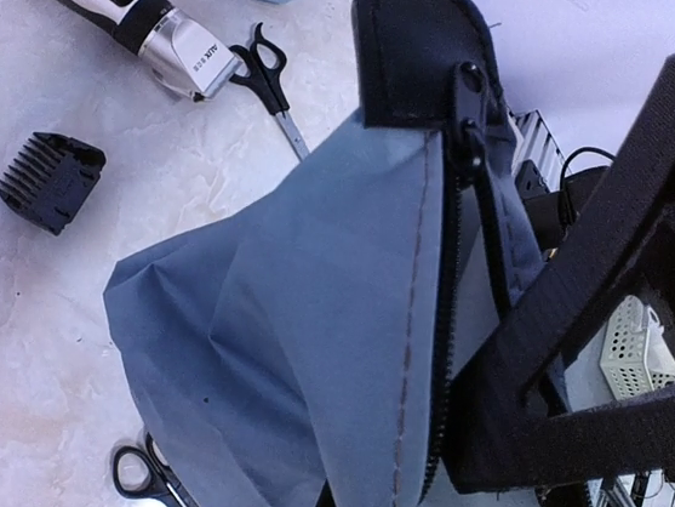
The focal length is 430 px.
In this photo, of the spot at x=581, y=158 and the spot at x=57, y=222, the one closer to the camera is the spot at x=57, y=222.
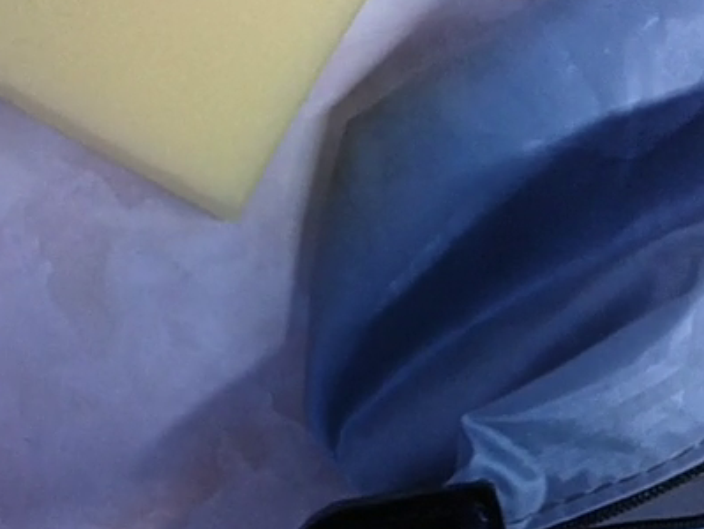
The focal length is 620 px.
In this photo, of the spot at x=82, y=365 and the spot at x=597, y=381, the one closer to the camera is the spot at x=597, y=381.
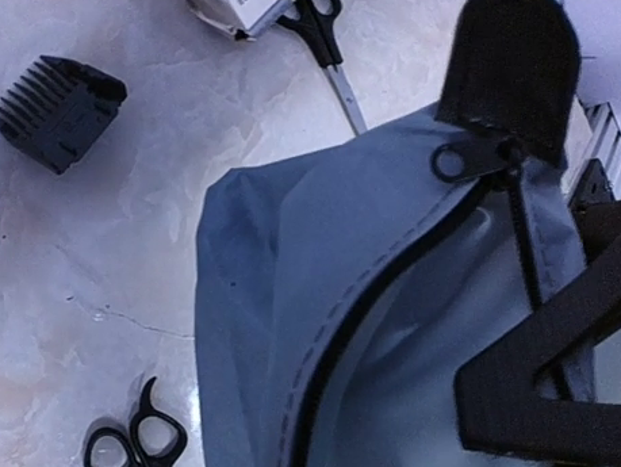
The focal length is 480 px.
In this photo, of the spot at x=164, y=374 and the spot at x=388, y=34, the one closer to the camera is the spot at x=164, y=374.
